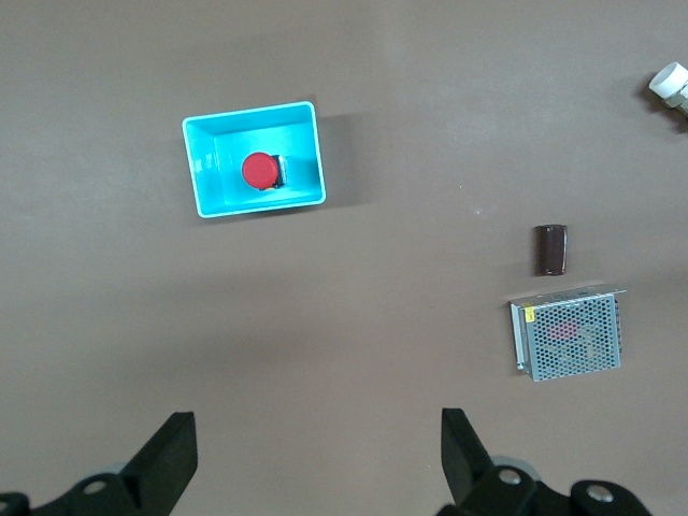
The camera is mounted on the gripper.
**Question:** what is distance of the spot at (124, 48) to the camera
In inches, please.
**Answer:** approximately 19.6 inches

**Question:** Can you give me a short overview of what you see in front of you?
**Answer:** I see a plain grey-brown surface with a few objects spread out on it. There is a bright blue container holding something with a round red top, a small dark cylinder, a perforated metal box, and a white-capped item partly cut off at the edge. My dark gripper fingers show along the bottom of the view.

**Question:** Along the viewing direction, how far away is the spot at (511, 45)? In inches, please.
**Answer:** approximately 19.1 inches

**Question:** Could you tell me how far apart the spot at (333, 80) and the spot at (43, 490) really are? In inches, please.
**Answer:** approximately 27.9 inches

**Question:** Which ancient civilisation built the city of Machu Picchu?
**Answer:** Machu Picchu was built by the Inca civilisation.

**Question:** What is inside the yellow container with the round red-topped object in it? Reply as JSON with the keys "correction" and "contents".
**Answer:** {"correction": "The container is blue, not yellow.", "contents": "an object with a round red top"}

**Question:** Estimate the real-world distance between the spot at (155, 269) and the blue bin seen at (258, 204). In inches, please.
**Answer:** approximately 6.7 inches

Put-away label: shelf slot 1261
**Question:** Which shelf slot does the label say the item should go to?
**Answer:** Shelf slot 1261

